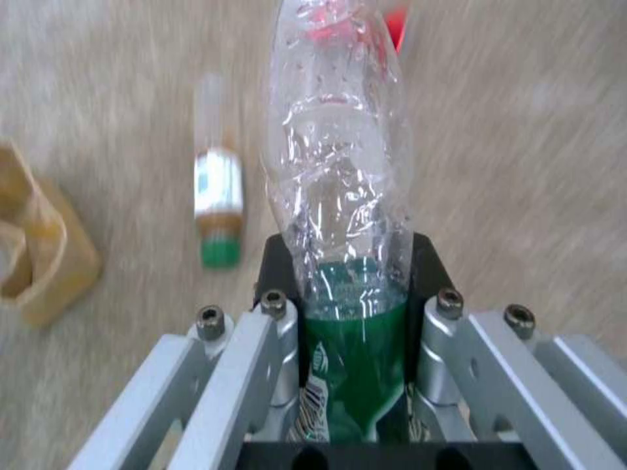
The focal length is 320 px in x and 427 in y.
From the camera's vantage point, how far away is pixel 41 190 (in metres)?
0.34

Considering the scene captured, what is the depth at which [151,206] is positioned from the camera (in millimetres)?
405

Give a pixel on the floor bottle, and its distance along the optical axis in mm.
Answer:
(219, 196), 335 mm

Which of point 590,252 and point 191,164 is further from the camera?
point 191,164

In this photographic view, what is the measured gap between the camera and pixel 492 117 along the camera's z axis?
36.5 centimetres

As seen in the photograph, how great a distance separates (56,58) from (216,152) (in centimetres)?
35.0

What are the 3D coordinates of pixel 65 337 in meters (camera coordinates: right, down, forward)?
(-0.308, 0.094, 0.385)

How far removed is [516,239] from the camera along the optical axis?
0.33m

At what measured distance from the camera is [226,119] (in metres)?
0.39

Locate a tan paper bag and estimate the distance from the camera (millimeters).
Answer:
(38, 261), 354 millimeters

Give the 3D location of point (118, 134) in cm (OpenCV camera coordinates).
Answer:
(-27.5, -10.5, 43.7)

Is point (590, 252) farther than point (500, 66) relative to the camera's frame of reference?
No

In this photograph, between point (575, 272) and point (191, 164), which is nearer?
point (575, 272)

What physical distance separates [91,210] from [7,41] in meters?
0.30

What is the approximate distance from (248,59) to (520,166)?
0.35 m

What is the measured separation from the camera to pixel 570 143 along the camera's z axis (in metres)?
0.34

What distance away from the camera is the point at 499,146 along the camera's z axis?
1.169 feet

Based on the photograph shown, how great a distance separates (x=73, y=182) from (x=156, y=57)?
17.4 centimetres

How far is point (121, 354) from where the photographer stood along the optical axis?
0.37 meters
